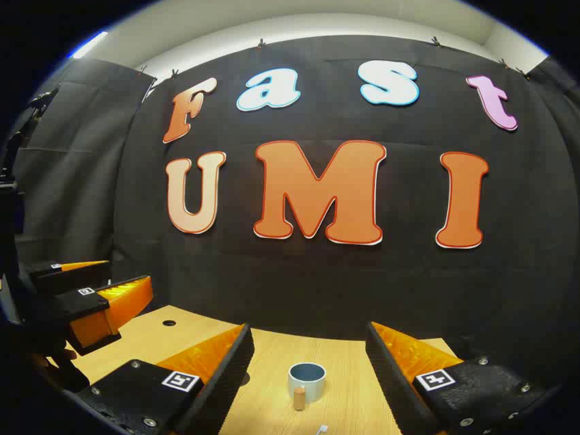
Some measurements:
Query: Of the two, pixel (449, 228) and pixel (128, 154), which is closest to the camera?
Result: Pixel (449, 228).
Query: quick q: pixel (314, 226) under 1000 mm from the cam? Return a boolean.
Result: True
Query: Under 500 mm from the camera, pixel (325, 183)? Return a boolean.
Result: False
Query: How far is pixel (209, 187) from me, looking through this camera?
Result: 762 mm.
Query: How far does the camera sit from pixel (414, 192)?
Result: 560 mm.
Query: What distance separates pixel (438, 89) from the camera?
Result: 520 mm.
Query: Calculate the distance from pixel (438, 89) to pixel (314, 226).
Result: 729 mm.
